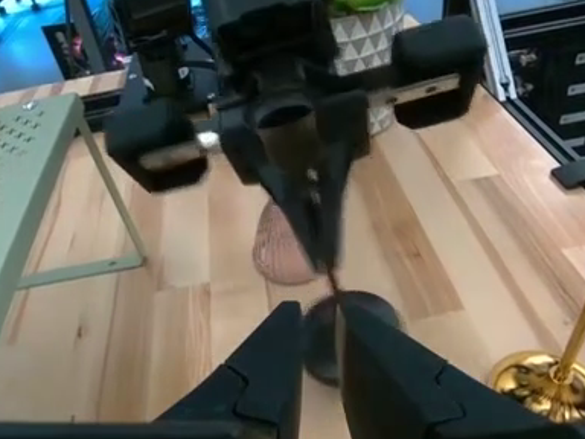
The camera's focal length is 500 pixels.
(1) State whether the fingertips appear to the right or left of the plant pot located at x=366, y=31 in the image.
Solution: left
(2) The gripper should line up with the plant pot located at x=366, y=31. Does that mean moving down or up in the image?
Solution: up
